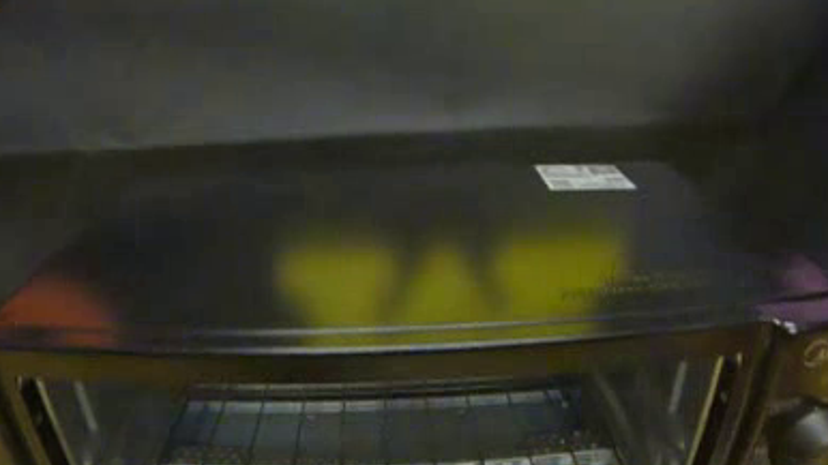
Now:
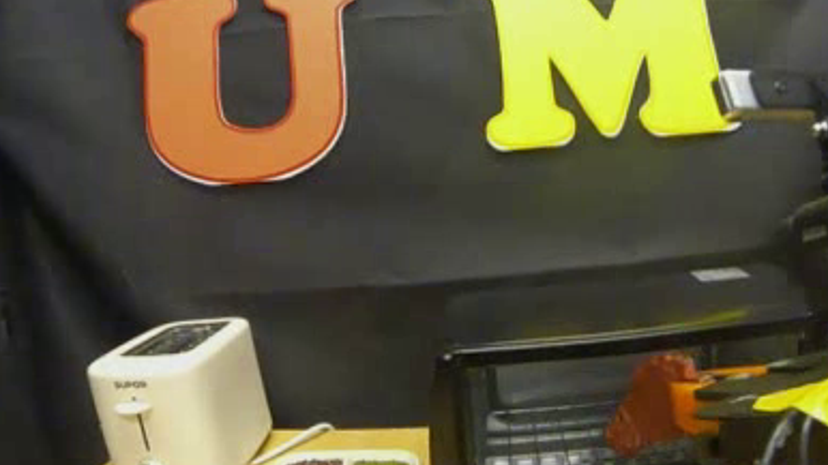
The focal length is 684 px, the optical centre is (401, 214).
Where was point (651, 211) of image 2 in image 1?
[494, 58]
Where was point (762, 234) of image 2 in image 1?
[657, 107]
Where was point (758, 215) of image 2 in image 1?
[652, 79]
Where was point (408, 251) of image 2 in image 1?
[121, 110]
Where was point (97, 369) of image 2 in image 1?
out of view
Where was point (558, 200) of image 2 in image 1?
[356, 35]
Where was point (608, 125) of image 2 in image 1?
out of view
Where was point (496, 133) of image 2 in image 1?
out of view
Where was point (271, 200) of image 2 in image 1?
out of view
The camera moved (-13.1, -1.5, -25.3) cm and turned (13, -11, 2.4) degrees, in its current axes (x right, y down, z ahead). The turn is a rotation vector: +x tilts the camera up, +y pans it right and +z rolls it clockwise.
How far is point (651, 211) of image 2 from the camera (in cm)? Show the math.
Match in image 1: (494, 58)
Lens distortion: too large to triangulate
Depth by eye ≈ 77.8 cm
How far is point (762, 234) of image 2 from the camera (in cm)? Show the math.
Match in image 1: (657, 107)
Lens distortion: too large to triangulate
Depth by eye ≈ 76.0 cm
